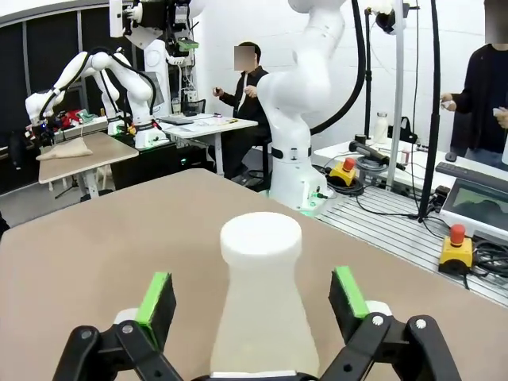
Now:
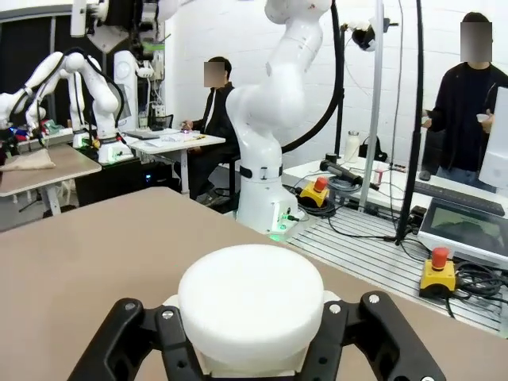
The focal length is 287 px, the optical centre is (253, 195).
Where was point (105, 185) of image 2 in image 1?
[142, 169]
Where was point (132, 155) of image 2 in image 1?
[167, 140]
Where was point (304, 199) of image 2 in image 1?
[333, 178]
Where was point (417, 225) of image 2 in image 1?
[440, 204]
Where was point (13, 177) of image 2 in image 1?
[51, 165]
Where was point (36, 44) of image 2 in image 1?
[64, 38]
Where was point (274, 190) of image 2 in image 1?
[304, 170]
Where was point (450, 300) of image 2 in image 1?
[467, 276]
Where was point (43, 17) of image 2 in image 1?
[67, 12]
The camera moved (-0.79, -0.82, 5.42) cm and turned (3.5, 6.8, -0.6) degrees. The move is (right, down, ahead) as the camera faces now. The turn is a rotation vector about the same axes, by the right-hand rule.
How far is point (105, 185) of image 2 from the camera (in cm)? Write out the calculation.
In image 1: (142, 169)
Lens distortion: too large to triangulate
Depth: about 179.5 cm
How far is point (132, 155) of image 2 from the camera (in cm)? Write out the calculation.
In image 1: (167, 140)
Lens distortion: too large to triangulate
Depth: about 162.0 cm
